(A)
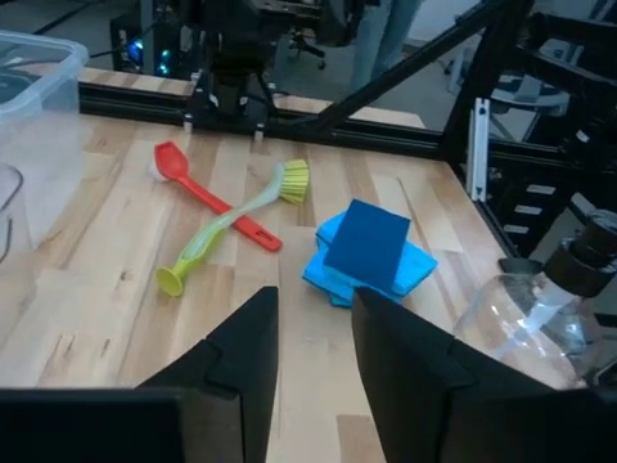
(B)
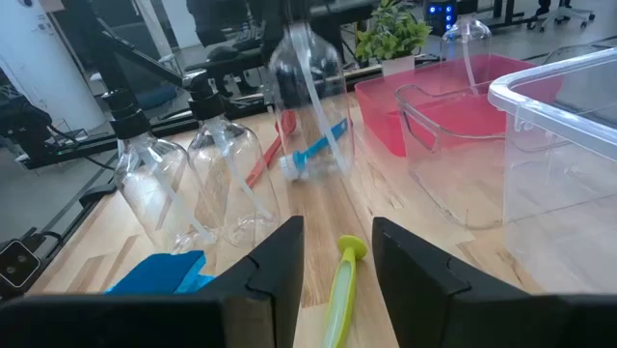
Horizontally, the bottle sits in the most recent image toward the left.
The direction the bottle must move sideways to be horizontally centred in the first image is left.
